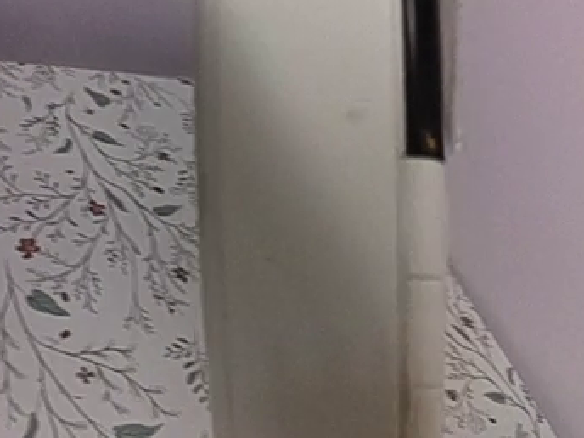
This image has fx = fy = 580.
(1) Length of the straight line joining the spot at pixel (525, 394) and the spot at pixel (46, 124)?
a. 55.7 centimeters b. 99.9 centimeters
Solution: a.
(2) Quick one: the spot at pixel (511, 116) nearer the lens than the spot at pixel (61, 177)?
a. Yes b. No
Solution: b.
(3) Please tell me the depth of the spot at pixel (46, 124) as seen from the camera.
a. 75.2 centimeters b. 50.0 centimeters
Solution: b.
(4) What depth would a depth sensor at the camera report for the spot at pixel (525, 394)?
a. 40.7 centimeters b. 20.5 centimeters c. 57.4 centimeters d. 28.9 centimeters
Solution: c.
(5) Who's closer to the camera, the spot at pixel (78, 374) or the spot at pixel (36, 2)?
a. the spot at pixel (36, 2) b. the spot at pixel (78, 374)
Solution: b.
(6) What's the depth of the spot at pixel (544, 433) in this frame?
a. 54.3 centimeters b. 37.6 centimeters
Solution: a.
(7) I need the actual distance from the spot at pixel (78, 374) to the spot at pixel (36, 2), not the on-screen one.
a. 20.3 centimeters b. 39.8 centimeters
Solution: b.
